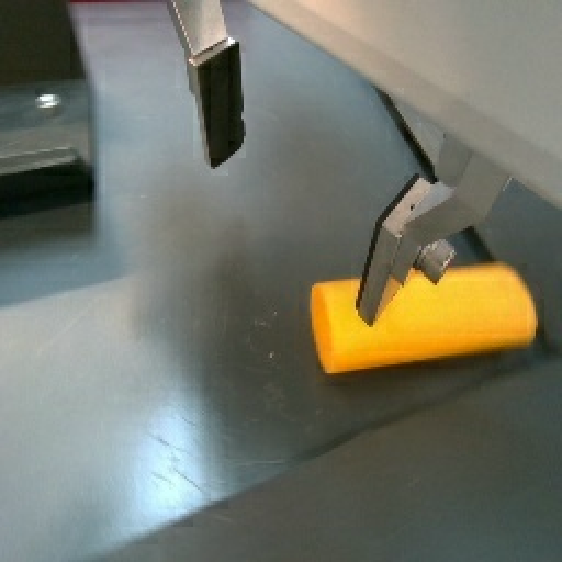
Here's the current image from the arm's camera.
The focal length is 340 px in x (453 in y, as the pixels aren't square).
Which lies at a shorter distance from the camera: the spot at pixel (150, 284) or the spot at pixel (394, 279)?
The spot at pixel (394, 279).
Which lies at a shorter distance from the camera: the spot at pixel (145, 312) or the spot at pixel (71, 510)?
The spot at pixel (71, 510).
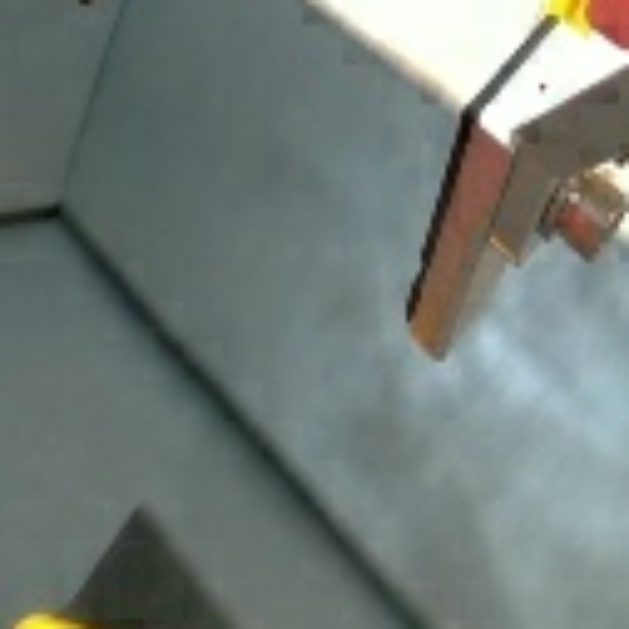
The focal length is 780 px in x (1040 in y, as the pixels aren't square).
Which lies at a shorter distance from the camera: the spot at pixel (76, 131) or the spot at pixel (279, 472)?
The spot at pixel (279, 472).
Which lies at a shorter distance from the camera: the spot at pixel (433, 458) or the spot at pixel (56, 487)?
The spot at pixel (56, 487).
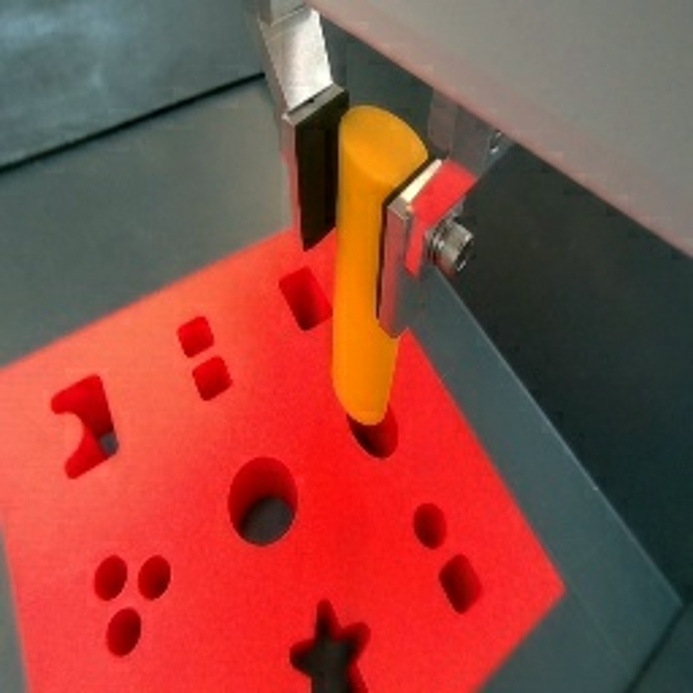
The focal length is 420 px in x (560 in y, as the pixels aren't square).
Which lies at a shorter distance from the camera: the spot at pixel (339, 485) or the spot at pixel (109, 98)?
The spot at pixel (339, 485).
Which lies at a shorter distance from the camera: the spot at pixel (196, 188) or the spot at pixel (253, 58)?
The spot at pixel (196, 188).
